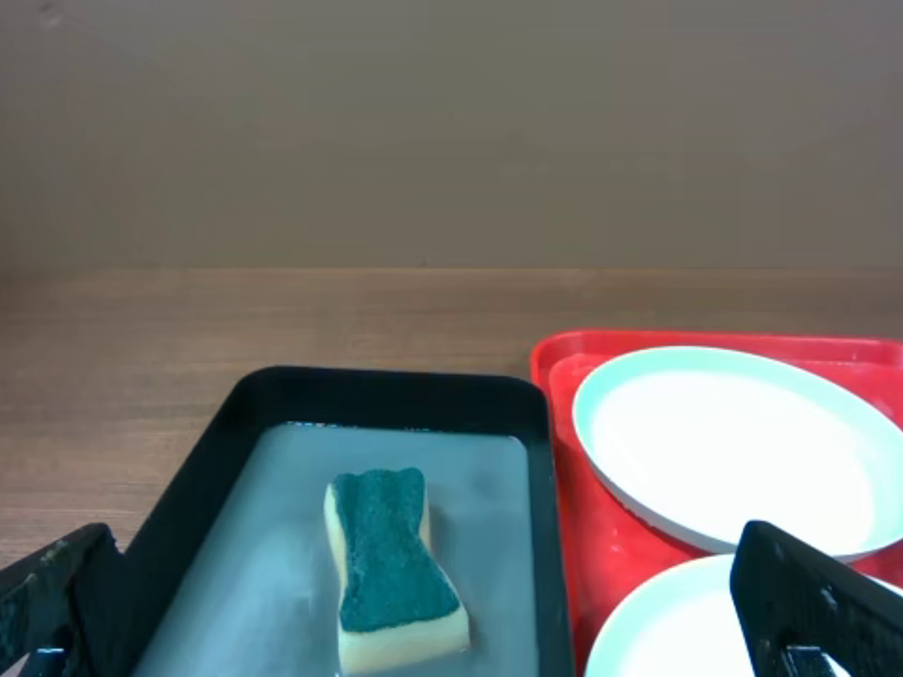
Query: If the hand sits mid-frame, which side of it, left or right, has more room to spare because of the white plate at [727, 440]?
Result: left
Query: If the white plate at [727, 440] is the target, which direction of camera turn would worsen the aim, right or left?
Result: left
